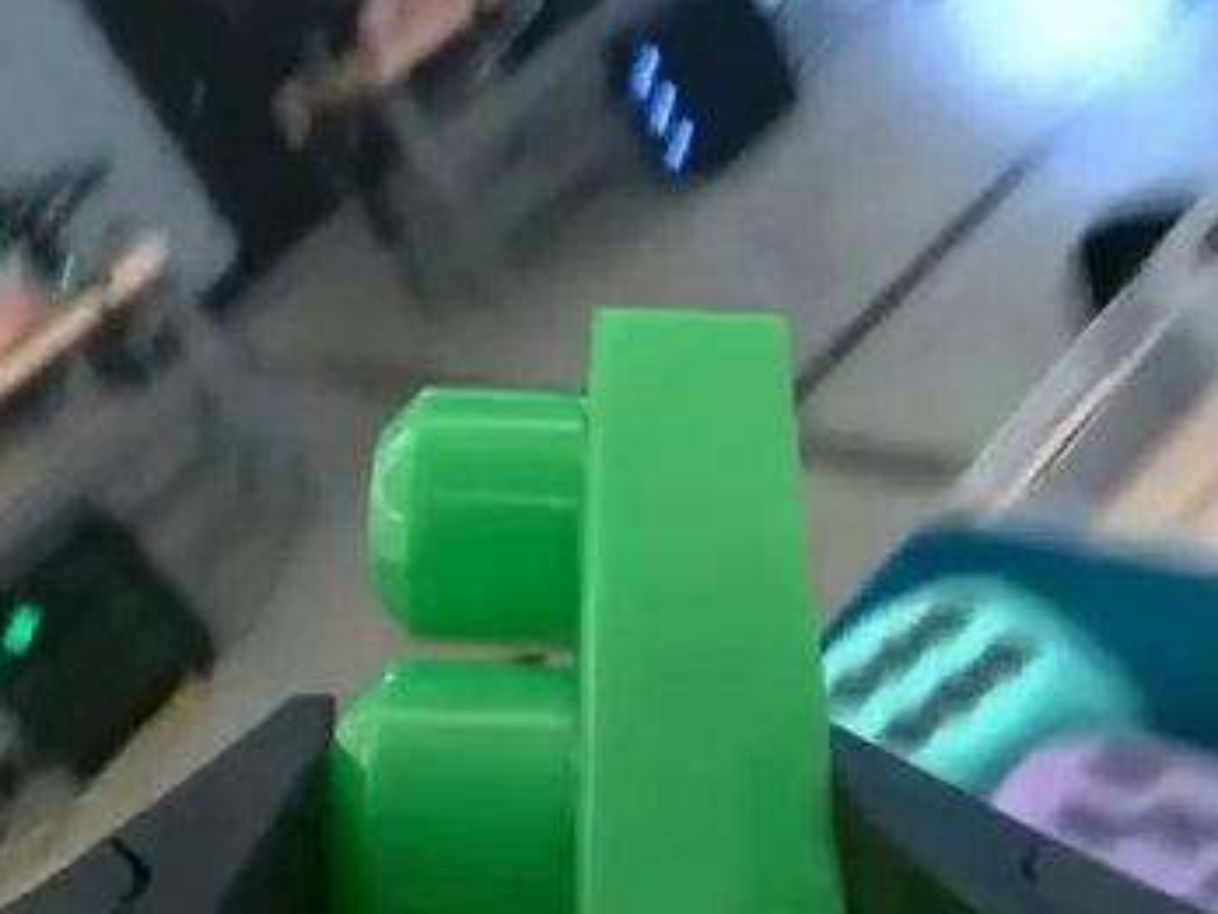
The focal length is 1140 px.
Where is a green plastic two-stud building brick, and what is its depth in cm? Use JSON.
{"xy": [582, 842], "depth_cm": 8.2}
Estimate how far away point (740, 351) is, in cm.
10.4
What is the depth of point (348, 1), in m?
3.882
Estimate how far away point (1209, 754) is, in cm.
37.9
